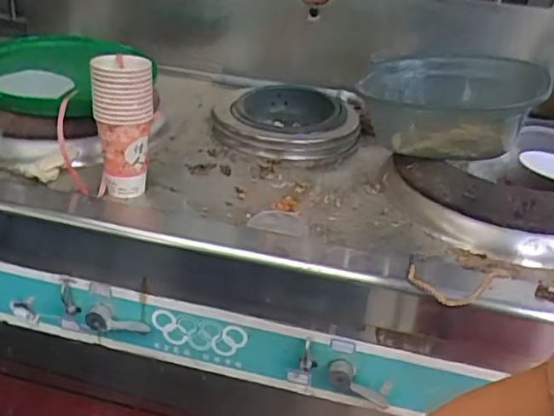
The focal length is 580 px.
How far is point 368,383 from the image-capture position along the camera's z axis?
0.815 metres

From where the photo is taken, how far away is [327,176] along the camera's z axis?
1.089m

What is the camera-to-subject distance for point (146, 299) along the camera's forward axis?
33.68 inches

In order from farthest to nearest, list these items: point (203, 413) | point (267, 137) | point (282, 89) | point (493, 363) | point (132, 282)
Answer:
point (282, 89) > point (267, 137) > point (203, 413) > point (132, 282) > point (493, 363)

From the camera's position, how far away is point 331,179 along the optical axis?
1.088m

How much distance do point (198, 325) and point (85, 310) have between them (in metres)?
0.179

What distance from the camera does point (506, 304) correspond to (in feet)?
2.341

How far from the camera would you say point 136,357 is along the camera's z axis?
0.905 m

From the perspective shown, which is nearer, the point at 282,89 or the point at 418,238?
the point at 418,238

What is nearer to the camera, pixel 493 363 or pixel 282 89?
pixel 493 363

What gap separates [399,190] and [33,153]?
0.633 meters

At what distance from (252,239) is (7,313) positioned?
45.4cm

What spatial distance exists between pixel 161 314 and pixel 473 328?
1.426ft

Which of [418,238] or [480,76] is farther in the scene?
[480,76]

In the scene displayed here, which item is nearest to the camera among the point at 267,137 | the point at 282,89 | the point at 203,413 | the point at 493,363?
the point at 493,363

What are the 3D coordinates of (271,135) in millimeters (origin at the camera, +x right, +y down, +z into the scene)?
(-11, -139, 1113)

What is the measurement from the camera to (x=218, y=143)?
1.131m

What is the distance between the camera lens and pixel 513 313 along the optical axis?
0.709m

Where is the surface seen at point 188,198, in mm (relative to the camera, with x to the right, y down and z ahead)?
(-146, -16, 965)

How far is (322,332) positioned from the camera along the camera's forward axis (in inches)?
31.40

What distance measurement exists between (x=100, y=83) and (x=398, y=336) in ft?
1.811

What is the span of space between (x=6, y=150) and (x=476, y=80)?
918 mm

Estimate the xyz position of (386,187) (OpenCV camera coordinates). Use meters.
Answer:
(0.192, -0.037, 1.025)
